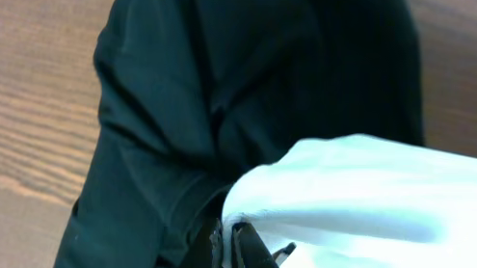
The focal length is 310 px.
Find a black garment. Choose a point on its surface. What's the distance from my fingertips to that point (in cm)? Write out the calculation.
Where the fingertips would meet: at (224, 233), depth ~ 9.5 cm
Black garment: at (256, 53), depth ~ 21.7 cm
Forward = object depth - fingertip depth = 21.7 - 9.5 = 12.2 cm
Right of the fingertips ~ 2.1 cm
Down from the fingertips ~ -8.2 cm
Straight-line distance = sqrt(forward**2 + right**2 + down**2) = sqrt(12.2**2 + 2.1**2 + (-8.2)**2) = 14.8 cm
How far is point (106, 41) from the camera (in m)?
0.223
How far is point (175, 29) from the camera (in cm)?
20.2
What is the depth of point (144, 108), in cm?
20.6
